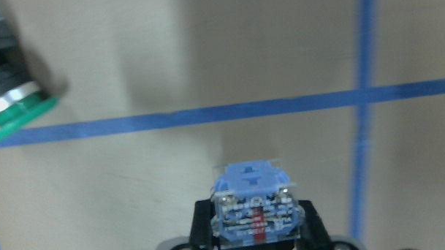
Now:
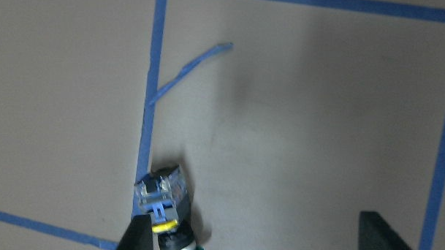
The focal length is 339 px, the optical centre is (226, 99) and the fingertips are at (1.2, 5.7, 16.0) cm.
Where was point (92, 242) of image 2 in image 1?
out of view
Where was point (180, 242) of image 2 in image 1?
[2, 80]
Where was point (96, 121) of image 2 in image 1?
out of view
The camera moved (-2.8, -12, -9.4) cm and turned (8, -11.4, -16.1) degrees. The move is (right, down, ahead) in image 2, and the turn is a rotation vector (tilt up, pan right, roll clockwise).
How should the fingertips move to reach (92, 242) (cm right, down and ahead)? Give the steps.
Same point in image 1: out of view, so can't triangulate
Estimated depth: about 31.4 cm
Right of the camera = (x - centre x) * depth / focal length = (92 - 226) * 31.4 / 339 = -12.4 cm
Down from the camera = (y - centre y) * depth / focal length = (242 - 99) * 31.4 / 339 = 13.2 cm
From the fingertips = (right, down, depth) - fingertips = (-12.4, 13.2, 31.4) - (1.2, 5.7, 16.0) = (-13.6, 7.5, 15.4) cm
Between the fingers? no
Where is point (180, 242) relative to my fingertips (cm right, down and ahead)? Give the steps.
Same point in image 1: (2, 80)
Lens distortion: small
Without the rotation = (2, 80) rotated by (-8, 11.4, 16.1) degrees = (95, 80)
Disparity in y = 80 - 242 = -162 px
Pixels from centre = 80 - 99 = -19 px
Depth = (focal length * move down - pixels from centre * move ahead) / disparity = (339 * (-12) - (-19) * (-9.4)) / (-162) = (-4068 - 178.6) / (-162) = -4246.6 / (-162) = 26.2 cm
Right of the camera = (x - centre x) * depth / focal length = (180 - 226) * 26.2 / 339 = -3.6 cm
Down from the camera = (y - centre y) * depth / focal length = (242 - 99) * 26.2 / 339 = 11.1 cm
From the fingertips = (right, down, depth) - fingertips = (-3.6, 11.1, 26.2) - (1.2, 5.7, 16.0) = (-4.8, 5.4, 10.2) cm
Between the fingers? no
